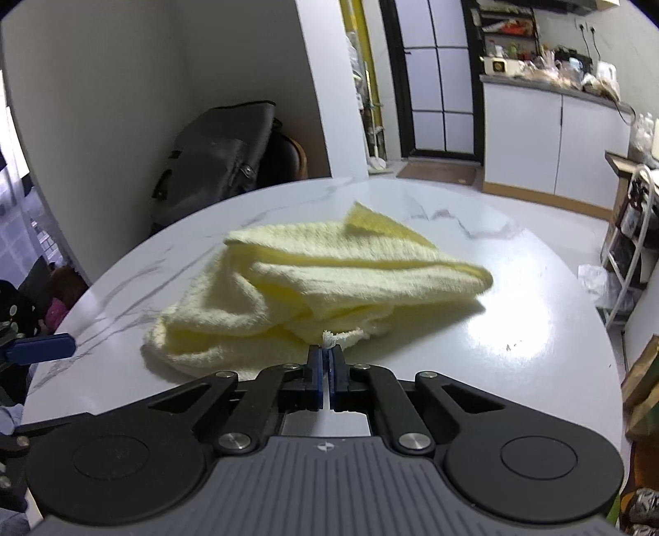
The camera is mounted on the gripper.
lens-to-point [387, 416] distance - 65 mm
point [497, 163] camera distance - 1608 mm
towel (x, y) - [313, 297]
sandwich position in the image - not in this picture
